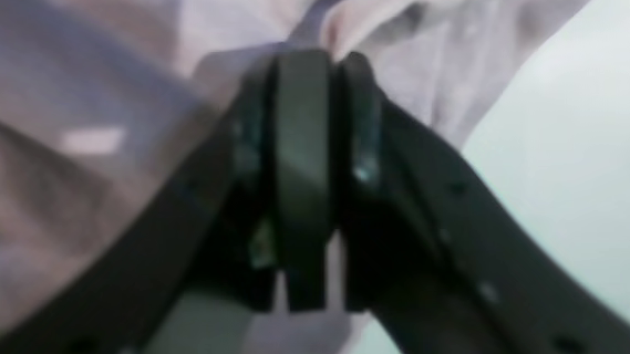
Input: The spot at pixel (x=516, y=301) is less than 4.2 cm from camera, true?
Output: No.
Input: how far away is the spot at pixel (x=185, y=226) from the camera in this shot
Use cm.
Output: About 7.8 cm.
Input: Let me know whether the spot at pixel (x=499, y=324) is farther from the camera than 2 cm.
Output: Yes.
